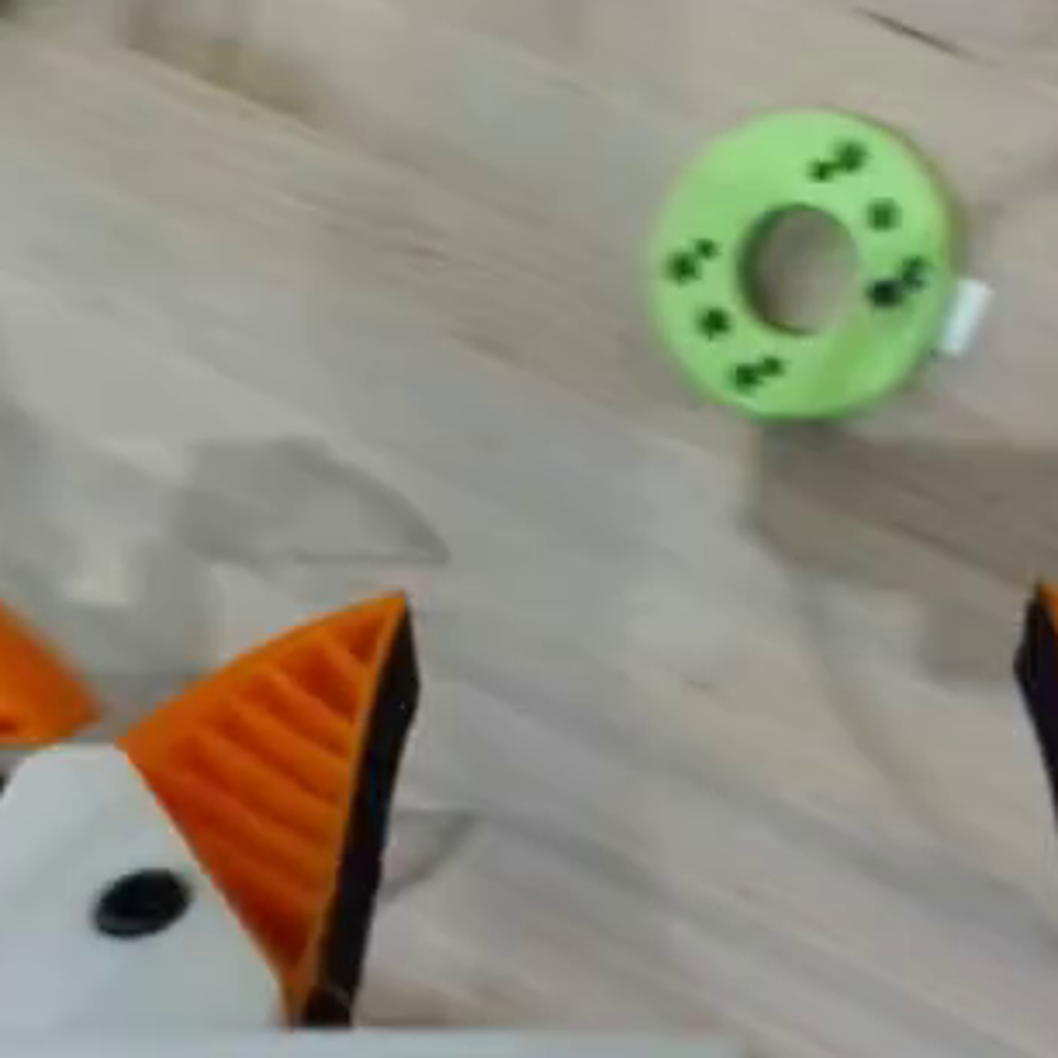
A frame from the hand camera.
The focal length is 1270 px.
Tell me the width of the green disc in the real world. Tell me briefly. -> Measured across, the green disc comes to 8.8 centimetres.
